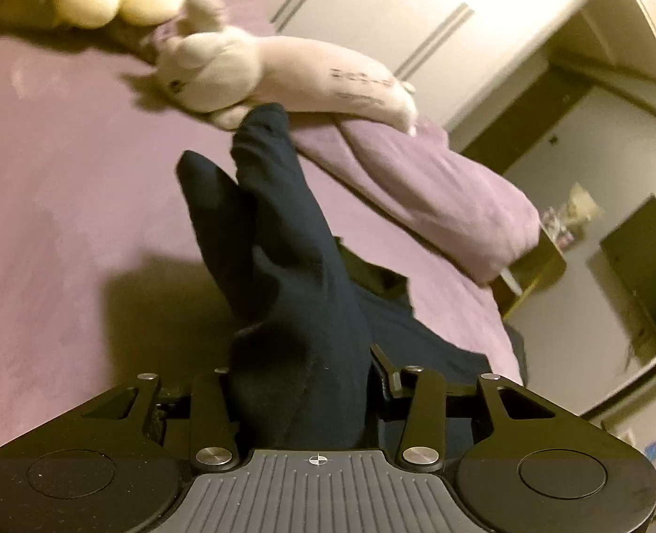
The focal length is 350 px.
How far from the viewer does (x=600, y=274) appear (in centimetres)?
175.2

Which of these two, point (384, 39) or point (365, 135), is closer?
point (365, 135)

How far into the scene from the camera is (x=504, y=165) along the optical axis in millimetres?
3037

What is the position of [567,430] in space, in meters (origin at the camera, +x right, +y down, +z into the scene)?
(0.055, 0.037, 0.060)

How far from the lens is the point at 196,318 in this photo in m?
0.311

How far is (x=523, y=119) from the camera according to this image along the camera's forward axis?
120.35 inches

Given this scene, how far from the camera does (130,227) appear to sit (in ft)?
1.050

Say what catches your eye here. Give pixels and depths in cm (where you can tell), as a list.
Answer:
- small wooden shelf (536, 265): 216.4 cm
- dark screen (647, 268)
- navy garment (278, 240)
- white wardrobe (386, 7): 164.5 cm
- rolled purple duvet (433, 184): 72.7 cm
- pink plush toy (278, 77): 54.9 cm

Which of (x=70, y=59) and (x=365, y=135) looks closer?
(x=70, y=59)

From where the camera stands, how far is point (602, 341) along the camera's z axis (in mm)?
1556

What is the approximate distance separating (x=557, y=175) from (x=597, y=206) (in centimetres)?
73.8

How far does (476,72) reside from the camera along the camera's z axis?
184.8 cm

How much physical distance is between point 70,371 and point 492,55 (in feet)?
8.009

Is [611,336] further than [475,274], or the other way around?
[611,336]

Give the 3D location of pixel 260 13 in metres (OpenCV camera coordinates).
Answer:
(-0.179, -0.695, 0.771)

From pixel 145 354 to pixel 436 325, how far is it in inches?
18.76

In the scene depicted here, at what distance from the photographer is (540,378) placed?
1.805 meters

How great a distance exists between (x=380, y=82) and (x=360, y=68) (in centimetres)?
5.8
